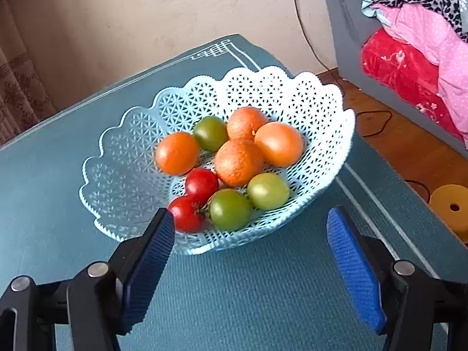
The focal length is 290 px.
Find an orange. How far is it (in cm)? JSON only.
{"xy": [177, 154], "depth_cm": 24.2}
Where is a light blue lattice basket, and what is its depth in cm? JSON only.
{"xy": [125, 188], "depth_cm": 21.9}
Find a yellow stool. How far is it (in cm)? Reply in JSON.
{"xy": [457, 207], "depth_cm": 70.8}
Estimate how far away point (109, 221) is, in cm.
16.3
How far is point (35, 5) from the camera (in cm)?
106.0
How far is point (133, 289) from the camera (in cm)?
6.9
